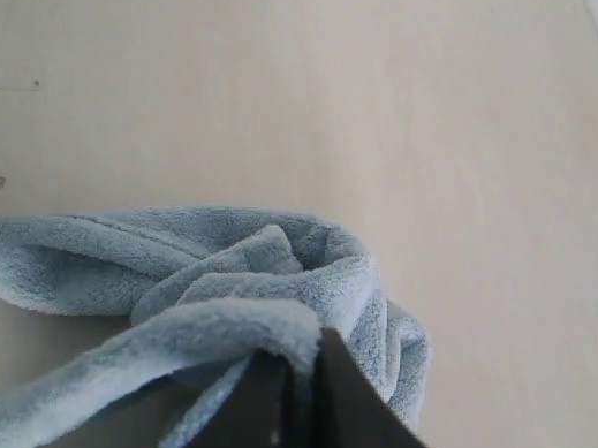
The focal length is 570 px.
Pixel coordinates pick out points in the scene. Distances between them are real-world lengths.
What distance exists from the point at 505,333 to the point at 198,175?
0.27 m

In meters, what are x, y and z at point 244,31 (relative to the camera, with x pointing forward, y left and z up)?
(0.472, 0.045, 0.160)

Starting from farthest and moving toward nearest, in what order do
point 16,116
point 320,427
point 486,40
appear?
point 486,40
point 16,116
point 320,427

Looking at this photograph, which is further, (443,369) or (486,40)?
(486,40)

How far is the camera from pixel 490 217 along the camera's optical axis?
49.0cm

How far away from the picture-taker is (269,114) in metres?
0.45

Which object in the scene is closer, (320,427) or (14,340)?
(320,427)

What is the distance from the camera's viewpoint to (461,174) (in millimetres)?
498

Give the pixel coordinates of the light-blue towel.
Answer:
[226,272]

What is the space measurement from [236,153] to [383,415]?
351mm

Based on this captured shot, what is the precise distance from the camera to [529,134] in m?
0.55

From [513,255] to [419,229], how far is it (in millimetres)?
91

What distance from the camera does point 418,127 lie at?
501mm

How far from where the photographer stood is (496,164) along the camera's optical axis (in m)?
0.52

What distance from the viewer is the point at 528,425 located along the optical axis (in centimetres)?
41.9

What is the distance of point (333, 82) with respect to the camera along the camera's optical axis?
19.13 inches

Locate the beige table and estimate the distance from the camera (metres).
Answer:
(491, 141), 0.529 metres

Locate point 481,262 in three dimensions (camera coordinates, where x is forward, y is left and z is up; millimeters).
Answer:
(465, -149, -31)

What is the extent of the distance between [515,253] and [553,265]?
0.131ft
